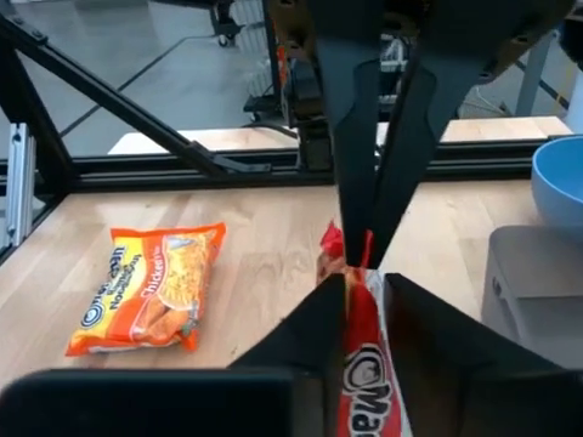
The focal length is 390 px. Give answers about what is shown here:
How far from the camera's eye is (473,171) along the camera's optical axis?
1.613 ft

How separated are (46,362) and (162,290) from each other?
0.377ft

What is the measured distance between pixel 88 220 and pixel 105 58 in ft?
13.491

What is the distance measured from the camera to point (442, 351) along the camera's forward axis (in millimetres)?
63

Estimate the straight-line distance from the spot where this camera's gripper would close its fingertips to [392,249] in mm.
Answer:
320

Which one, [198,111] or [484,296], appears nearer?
[484,296]

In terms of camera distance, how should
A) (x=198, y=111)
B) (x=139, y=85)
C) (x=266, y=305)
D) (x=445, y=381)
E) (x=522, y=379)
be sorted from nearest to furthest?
(x=522, y=379) < (x=445, y=381) < (x=266, y=305) < (x=198, y=111) < (x=139, y=85)

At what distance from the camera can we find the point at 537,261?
326mm

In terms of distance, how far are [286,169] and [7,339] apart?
0.344m

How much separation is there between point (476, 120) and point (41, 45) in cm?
59.5

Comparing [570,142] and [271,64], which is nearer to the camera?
[570,142]

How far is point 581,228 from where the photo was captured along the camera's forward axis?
32.5cm

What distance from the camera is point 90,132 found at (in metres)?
2.721

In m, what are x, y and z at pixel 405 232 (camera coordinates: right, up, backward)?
(0.128, -0.016, -0.433)

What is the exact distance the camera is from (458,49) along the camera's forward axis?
0.290 feet

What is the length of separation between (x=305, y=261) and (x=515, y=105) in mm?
2599

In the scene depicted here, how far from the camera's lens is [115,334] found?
0.336m

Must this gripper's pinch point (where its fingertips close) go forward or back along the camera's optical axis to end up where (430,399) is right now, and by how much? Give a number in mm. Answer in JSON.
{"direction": "back", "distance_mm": 38}

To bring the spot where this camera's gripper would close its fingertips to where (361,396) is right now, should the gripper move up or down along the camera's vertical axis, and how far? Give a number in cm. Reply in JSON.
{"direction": "down", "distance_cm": 2.6}

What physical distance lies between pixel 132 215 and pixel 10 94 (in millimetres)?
196

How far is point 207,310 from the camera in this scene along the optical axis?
380mm

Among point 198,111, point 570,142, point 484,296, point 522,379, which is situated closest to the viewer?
point 522,379

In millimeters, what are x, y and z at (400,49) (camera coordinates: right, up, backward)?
(540, 840, -1898)

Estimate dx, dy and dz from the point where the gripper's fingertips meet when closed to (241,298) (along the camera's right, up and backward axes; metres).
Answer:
(-0.068, -0.059, -0.280)

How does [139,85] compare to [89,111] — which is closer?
[89,111]

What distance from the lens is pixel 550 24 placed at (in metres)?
0.088

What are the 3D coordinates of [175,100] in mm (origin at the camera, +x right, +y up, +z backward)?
(-855, 880, -2992)
